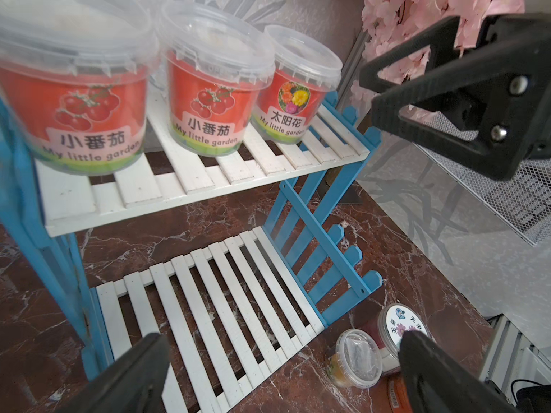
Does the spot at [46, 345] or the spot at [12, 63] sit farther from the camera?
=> spot at [46, 345]
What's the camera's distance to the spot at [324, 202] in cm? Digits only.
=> 34.6
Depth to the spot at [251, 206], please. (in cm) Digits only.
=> 54.2
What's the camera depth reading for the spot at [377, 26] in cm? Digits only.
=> 46.2
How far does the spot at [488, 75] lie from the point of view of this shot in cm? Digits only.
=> 10.9
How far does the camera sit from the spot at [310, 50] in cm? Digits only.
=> 20.2
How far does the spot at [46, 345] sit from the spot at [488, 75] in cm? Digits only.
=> 46.5
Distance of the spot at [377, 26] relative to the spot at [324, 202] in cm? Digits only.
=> 36.5
